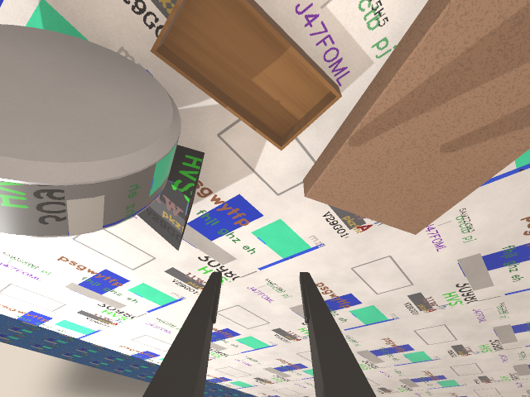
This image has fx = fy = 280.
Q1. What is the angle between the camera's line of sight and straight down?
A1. 45°

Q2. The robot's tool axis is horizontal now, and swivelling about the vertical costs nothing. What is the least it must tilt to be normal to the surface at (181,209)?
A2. 59°

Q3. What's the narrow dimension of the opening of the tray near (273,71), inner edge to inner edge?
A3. 3.7 centimeters

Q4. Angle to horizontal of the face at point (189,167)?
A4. 90°

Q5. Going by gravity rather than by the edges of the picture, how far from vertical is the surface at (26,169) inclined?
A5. 43°

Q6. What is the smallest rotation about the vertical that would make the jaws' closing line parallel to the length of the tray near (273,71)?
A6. 40°

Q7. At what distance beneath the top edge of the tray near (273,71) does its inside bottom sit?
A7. 0.9 centimeters

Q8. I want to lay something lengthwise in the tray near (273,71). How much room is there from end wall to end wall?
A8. 7.1 centimeters

